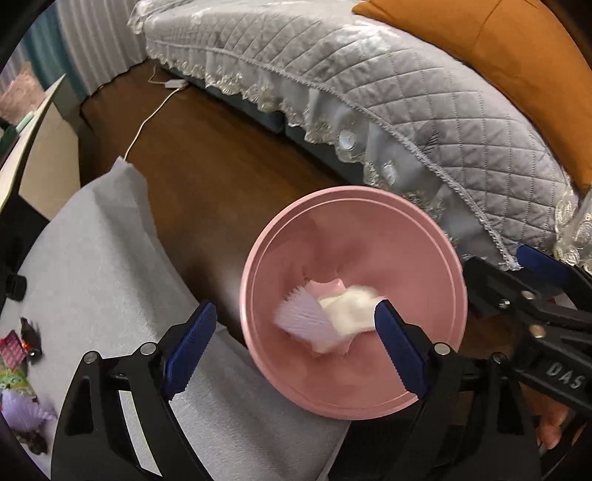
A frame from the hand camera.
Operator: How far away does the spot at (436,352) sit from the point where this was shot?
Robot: Depth: 6.3 centimeters.
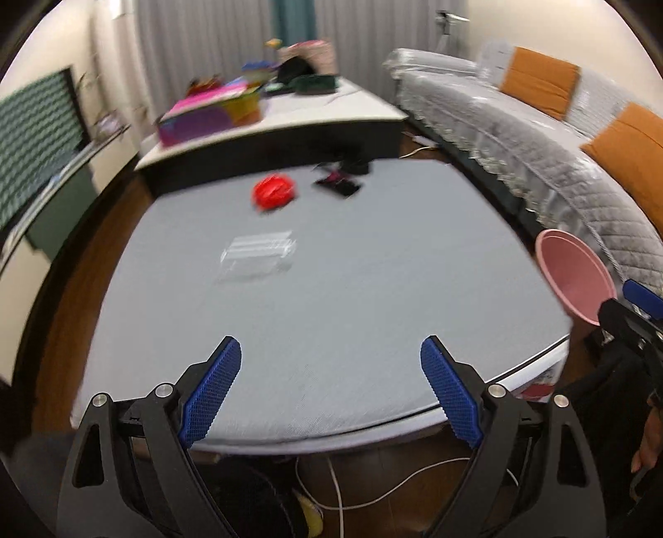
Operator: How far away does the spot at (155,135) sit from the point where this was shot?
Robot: Depth: 143.1 centimeters.
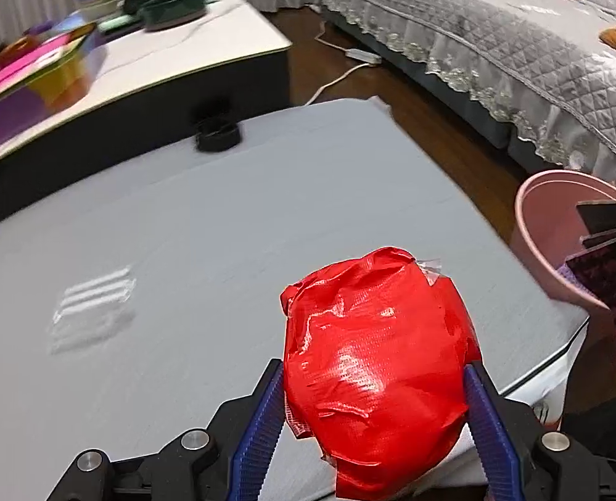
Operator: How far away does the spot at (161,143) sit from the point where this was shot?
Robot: Depth: 49.3 centimeters.
